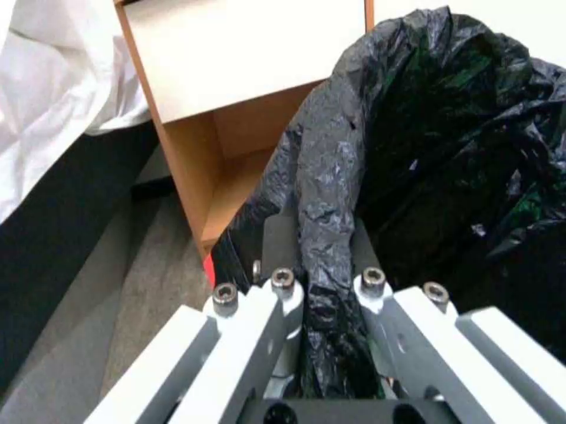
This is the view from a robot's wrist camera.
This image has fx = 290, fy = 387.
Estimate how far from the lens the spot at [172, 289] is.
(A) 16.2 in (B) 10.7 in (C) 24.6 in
(C)
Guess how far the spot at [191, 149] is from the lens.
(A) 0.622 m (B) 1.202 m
(A)
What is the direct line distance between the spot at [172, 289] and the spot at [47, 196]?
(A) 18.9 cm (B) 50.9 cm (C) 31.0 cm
(C)
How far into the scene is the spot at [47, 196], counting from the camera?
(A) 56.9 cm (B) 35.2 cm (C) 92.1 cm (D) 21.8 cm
(B)
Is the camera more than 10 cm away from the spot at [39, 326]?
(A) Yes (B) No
(A)
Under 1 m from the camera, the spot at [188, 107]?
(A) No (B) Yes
(B)
